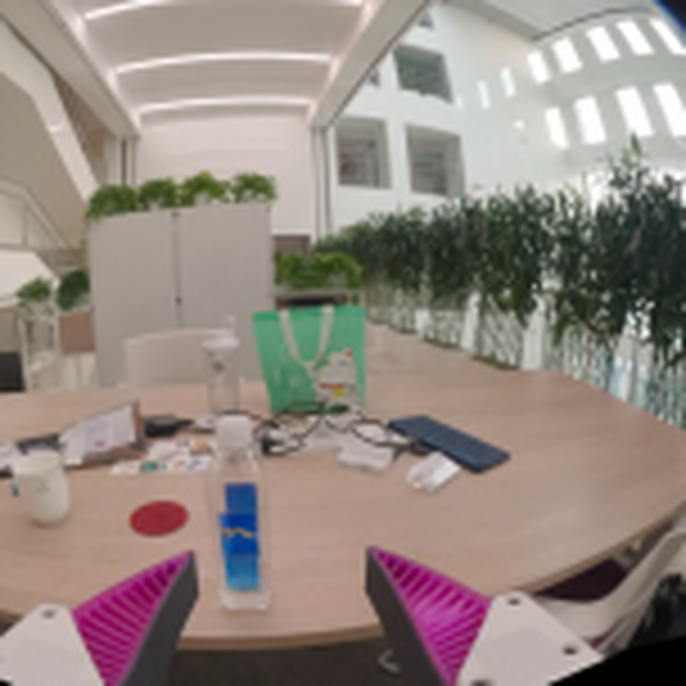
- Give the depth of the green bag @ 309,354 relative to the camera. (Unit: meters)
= 0.94
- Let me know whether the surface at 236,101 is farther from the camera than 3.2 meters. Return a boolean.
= true
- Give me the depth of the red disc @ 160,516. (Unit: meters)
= 0.49
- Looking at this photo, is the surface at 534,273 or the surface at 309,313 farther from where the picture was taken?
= surface at 534,273
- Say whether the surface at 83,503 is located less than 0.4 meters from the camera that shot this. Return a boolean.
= false
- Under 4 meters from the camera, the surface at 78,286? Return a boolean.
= true
